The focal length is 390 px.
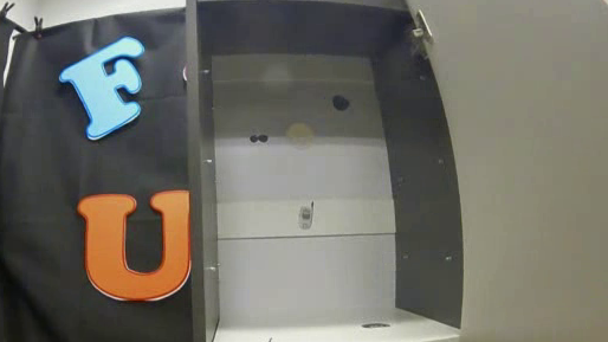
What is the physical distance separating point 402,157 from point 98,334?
2.613 ft

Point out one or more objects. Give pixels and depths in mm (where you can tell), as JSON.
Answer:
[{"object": "white shelf", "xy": [330, 339], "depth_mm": 445}, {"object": "cabinet door", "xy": [555, 206]}]

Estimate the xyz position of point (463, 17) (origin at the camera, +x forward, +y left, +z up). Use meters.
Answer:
(0.434, -0.221, 0.237)

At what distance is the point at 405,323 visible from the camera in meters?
0.523

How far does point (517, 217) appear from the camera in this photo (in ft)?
1.215

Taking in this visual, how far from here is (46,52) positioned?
923 millimetres

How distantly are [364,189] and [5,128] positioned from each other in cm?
92.3

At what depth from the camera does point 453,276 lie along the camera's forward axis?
19.61 inches

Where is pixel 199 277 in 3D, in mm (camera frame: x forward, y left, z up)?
(385, 113, -132)

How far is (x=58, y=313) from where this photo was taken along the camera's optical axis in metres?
0.702

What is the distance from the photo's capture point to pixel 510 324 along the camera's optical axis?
1.146ft

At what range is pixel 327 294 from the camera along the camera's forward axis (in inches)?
25.92

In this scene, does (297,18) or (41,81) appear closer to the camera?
(297,18)

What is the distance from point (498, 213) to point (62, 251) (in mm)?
893

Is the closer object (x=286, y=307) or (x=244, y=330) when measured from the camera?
(x=244, y=330)

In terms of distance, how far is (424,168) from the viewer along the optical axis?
60.5 centimetres

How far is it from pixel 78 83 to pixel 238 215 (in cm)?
68.0

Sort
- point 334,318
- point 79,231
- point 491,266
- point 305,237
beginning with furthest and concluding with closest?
point 79,231
point 305,237
point 334,318
point 491,266
